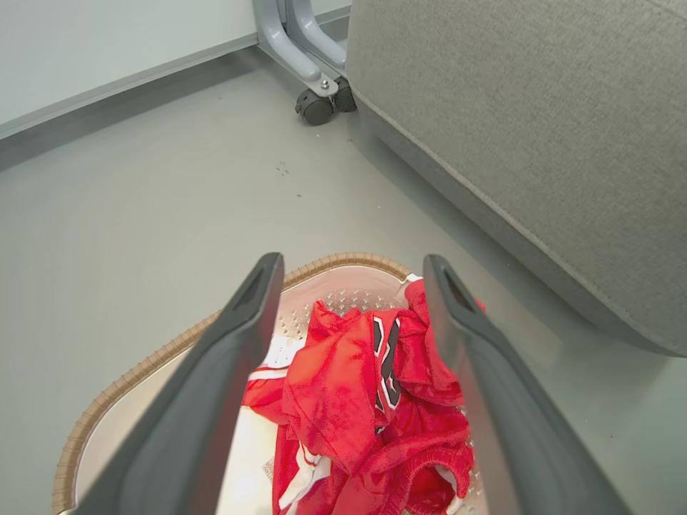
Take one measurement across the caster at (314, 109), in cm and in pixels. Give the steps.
Actual size ≈ 6.3 cm
Opposite edges: (297, 101), (331, 117)
Apparent size = sqrt((331 - 297)^2 + (117 - 101)^2) = 38 px
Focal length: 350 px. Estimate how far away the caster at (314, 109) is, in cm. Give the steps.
Distance = focal length * actual size / apparent size = 350 * 6.3 / 38 = 58.0 cm
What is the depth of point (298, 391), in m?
0.29
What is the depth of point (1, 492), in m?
0.33
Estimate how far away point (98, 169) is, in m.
0.54
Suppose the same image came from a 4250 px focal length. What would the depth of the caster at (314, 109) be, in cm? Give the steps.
Distance = focal length * actual size / apparent size = 4250 * 6.3 / 38 = 704.6 cm
